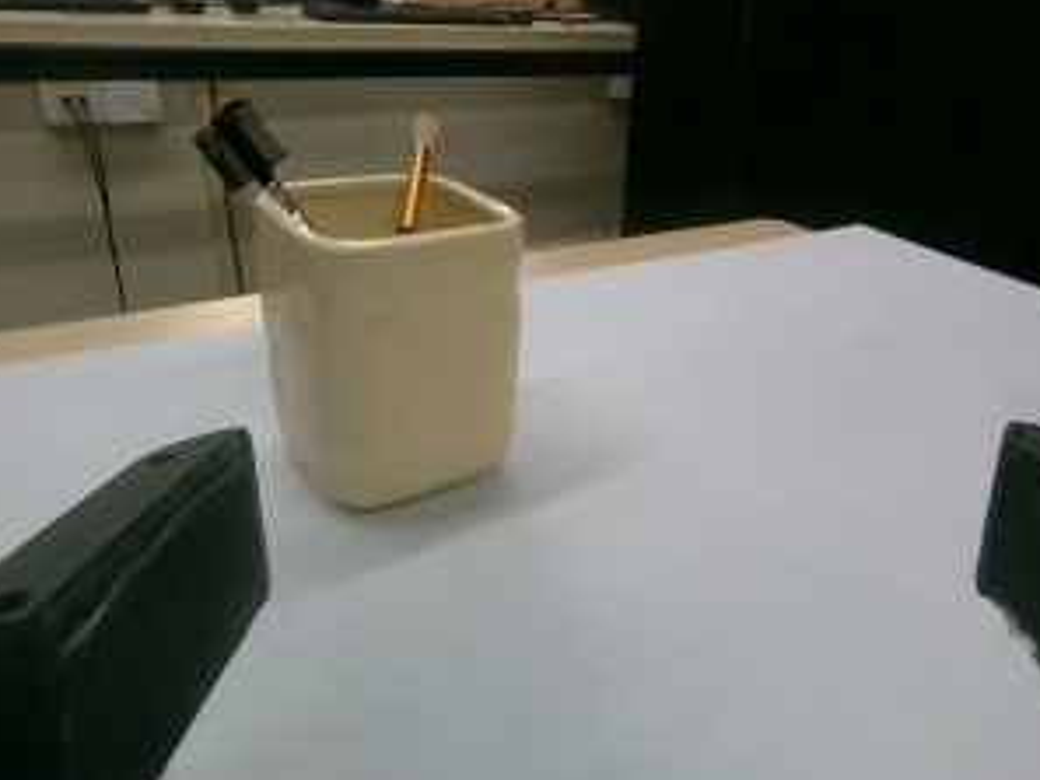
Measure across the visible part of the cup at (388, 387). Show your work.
True size ≈ 13.7 cm
Edge pixels: (388, 176), (388, 505)
Size in the image = 505 − 176 = 329 px
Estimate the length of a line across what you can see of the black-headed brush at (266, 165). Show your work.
True size ≈ 2.4 cm
Edge pixels: (232, 190), (286, 151)
Size in the image = √((286 − 232)² + (190 − 151)²) = 67 px
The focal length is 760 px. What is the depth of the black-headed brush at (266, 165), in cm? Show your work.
Distance from the camera = focal length × true size ÷ size in the image = 760 × 2.4 ÷ 67 = 27.2 cm
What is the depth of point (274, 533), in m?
0.28
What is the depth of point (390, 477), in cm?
28.6
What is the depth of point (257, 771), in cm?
20.2
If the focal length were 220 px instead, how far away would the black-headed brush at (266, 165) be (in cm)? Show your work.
Distance from the camera = focal length × true size ÷ size in the image = 220 × 2.4 ÷ 67 = 7.9 cm
